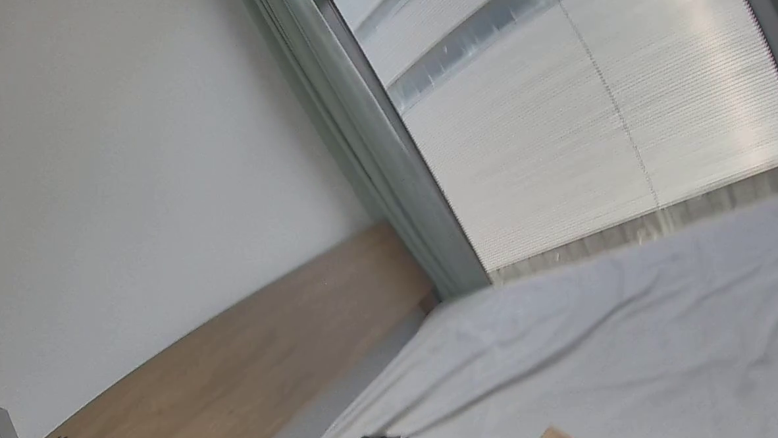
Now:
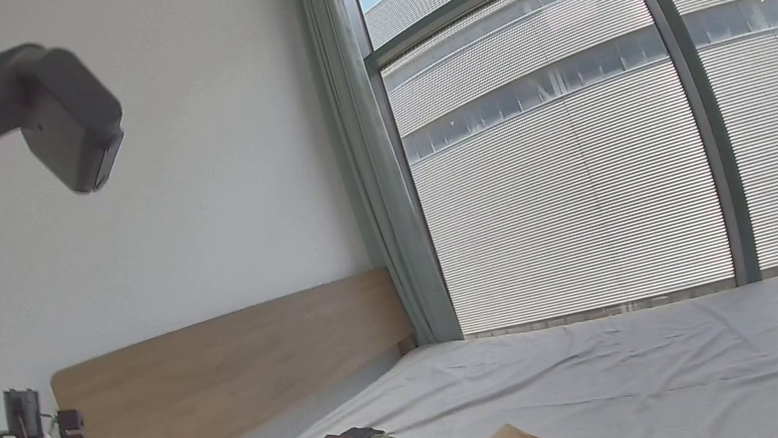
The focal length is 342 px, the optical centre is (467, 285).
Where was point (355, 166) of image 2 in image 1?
[325, 113]
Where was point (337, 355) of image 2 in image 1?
[346, 335]
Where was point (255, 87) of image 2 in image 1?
[189, 58]
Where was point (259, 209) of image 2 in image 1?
[220, 191]
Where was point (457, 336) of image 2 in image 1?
[484, 282]
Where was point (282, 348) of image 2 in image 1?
[279, 345]
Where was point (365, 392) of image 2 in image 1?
[383, 375]
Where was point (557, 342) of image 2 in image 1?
[603, 279]
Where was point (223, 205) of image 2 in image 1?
[176, 199]
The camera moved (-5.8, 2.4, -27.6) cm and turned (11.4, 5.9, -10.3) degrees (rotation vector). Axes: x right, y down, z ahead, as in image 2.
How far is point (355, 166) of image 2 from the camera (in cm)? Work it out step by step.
Same point in image 1: (325, 113)
Lens distortion: too large to triangulate
Estimated depth ≈ 168.9 cm
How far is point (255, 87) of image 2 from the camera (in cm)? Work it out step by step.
Same point in image 1: (189, 58)
Lens distortion: too large to triangulate
Estimated depth ≈ 132.2 cm
